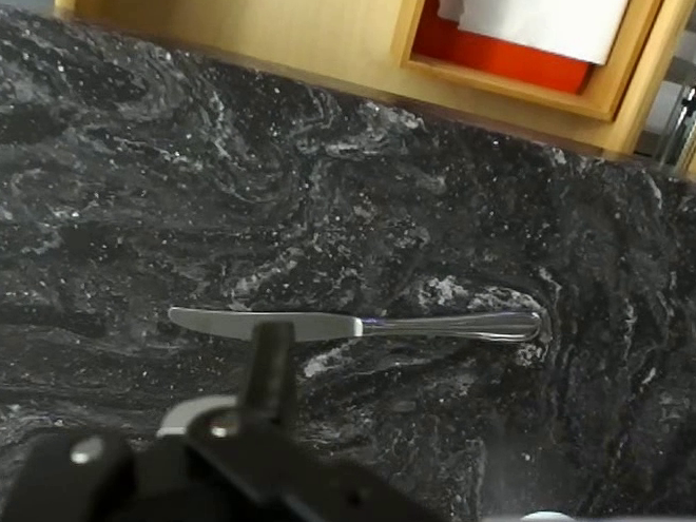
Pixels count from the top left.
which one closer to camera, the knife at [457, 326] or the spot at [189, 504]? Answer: the spot at [189, 504]
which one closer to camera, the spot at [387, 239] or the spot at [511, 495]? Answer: the spot at [387, 239]
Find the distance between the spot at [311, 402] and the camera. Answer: 502mm
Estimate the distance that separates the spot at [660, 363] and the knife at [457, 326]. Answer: 141mm
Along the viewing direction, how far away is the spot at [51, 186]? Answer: 438mm
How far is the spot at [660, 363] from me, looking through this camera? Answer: 501mm
